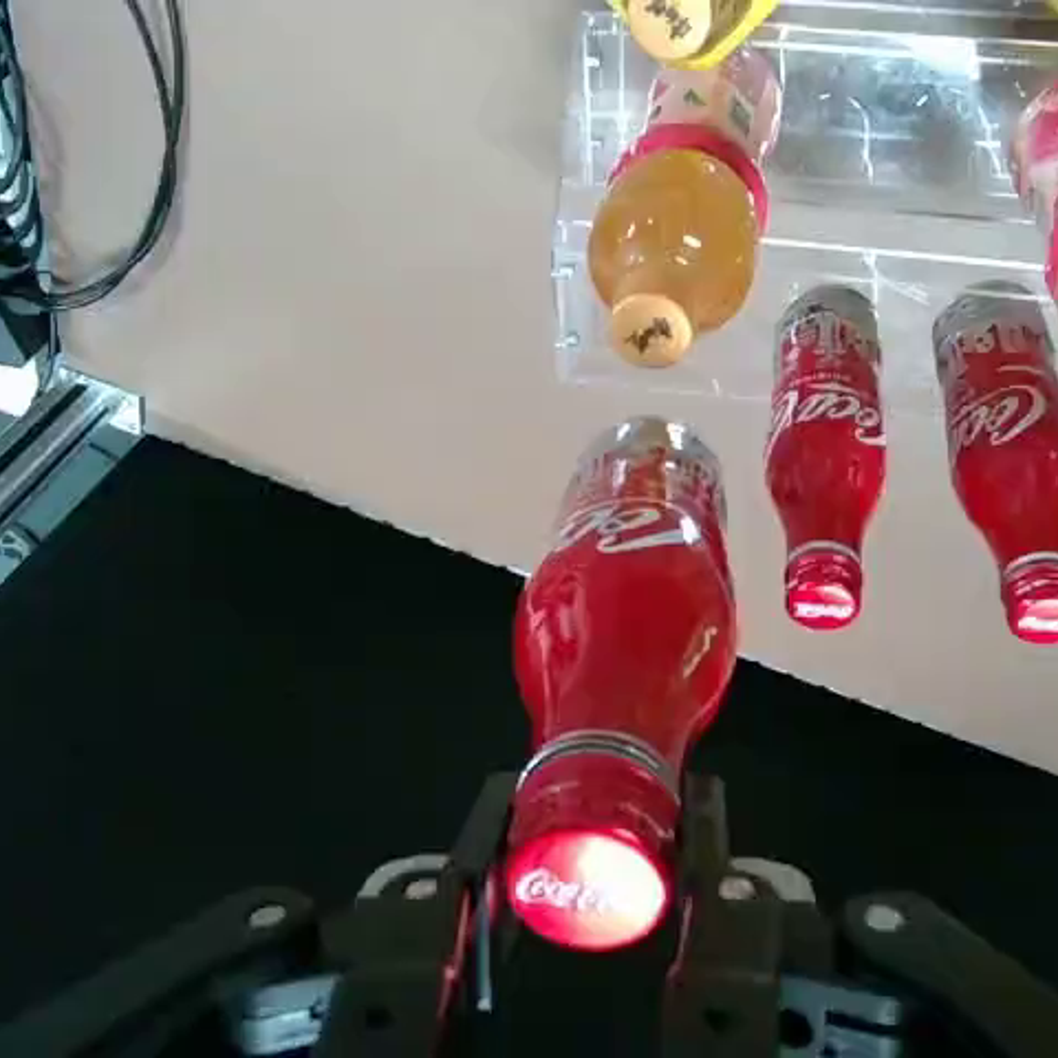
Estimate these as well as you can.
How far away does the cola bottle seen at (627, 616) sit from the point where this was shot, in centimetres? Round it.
Estimated at 16 cm.
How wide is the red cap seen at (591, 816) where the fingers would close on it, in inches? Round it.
Looks like 1 in.
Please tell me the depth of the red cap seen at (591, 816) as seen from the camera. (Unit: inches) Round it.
5 in, roughly.
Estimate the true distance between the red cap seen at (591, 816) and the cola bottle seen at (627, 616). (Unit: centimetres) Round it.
roughly 5 cm
